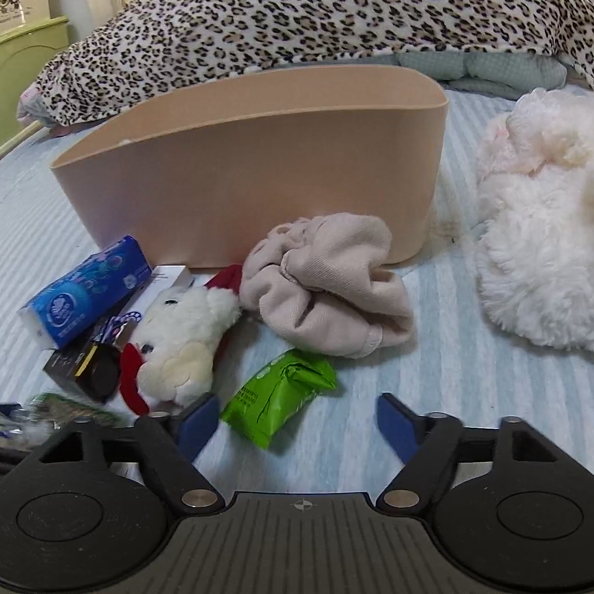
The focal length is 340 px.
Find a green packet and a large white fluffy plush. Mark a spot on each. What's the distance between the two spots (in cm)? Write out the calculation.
Green packet: pixel (282, 397), depth ≈ 15.9 cm
Large white fluffy plush: pixel (580, 237), depth ≈ 14.1 cm
Difference in the image plane ≈ 18.5 cm
Depth difference = 15.9 - 14.1 = 1.8 cm
Total distance = √(difference in the image plane² + depth difference²) = √(18.5² + 1.8²) = 18.6 cm
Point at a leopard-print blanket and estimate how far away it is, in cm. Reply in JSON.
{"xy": [304, 31], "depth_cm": 46.6}
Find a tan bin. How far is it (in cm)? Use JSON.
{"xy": [258, 164], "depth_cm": 17.1}
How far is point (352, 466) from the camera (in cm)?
15.5
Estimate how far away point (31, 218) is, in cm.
37.2
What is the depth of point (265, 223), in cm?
20.6
